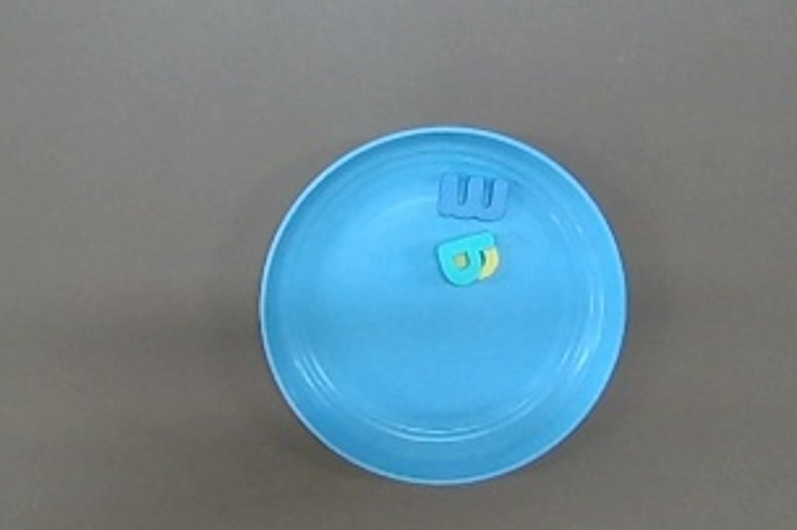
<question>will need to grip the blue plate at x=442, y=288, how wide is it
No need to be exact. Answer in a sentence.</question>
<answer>I'd estimate 0.20 meters.</answer>
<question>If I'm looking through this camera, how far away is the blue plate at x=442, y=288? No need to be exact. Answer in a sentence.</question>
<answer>Its depth is about 0.56 meters.</answer>
